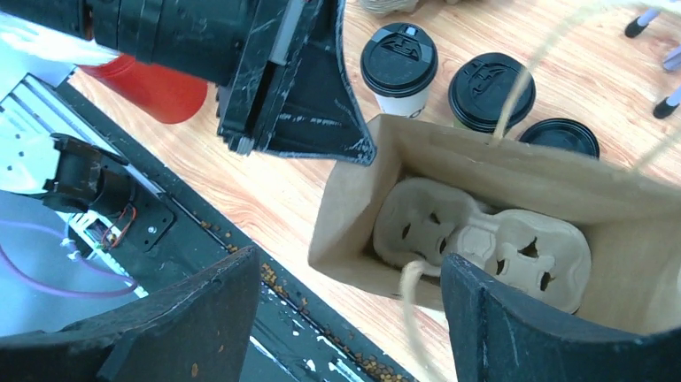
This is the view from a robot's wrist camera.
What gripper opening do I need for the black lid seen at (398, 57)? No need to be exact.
About 9 cm
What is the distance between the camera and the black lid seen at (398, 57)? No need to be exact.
About 43 cm
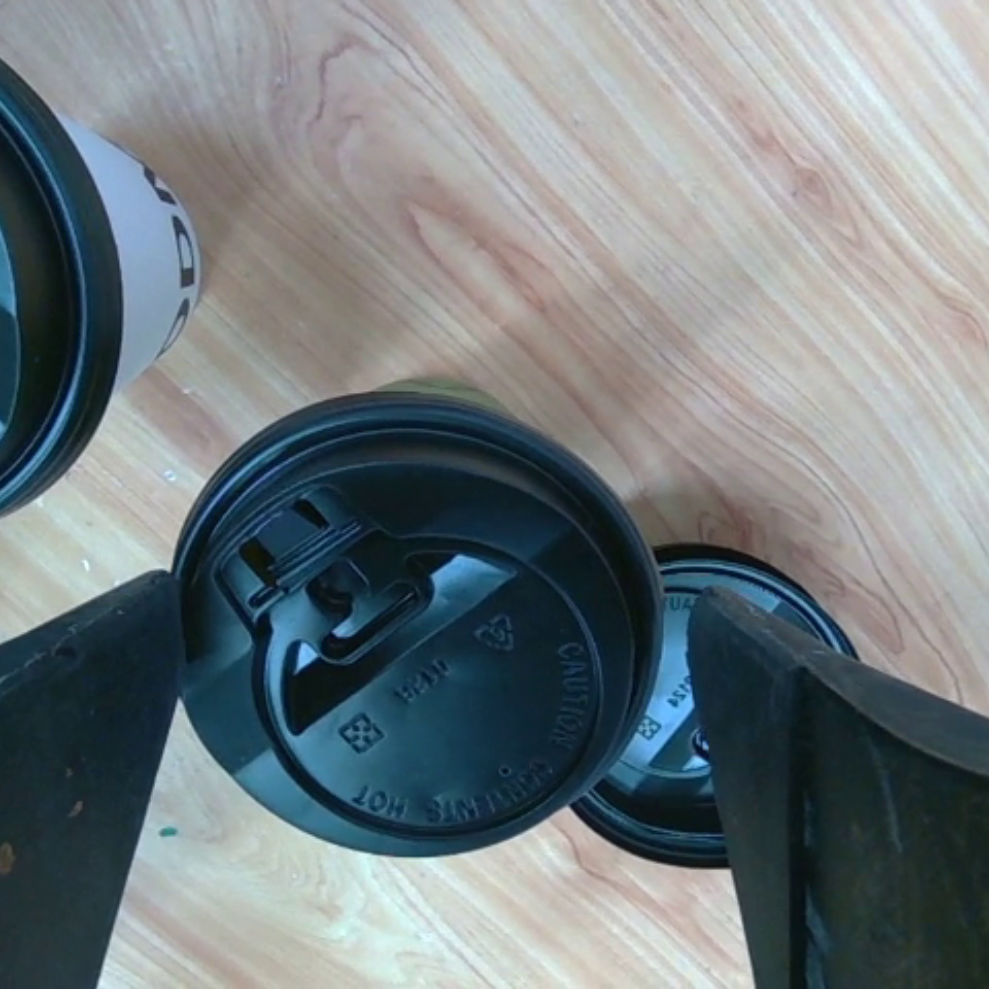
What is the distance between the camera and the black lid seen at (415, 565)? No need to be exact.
About 14 cm
